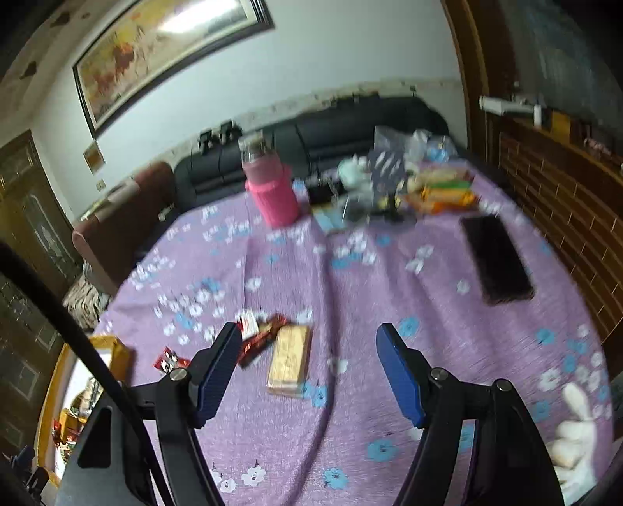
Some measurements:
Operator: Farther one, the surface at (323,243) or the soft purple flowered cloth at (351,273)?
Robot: Farther: the surface at (323,243)
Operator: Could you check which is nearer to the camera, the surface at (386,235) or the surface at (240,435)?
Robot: The surface at (240,435), by the look of it.
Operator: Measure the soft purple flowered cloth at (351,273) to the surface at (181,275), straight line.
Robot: Straight line: 33.6 centimeters.
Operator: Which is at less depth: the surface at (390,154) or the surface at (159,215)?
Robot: Looks like the surface at (390,154).
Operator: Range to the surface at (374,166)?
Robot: Roughly 34.1 centimeters from the viewpoint.
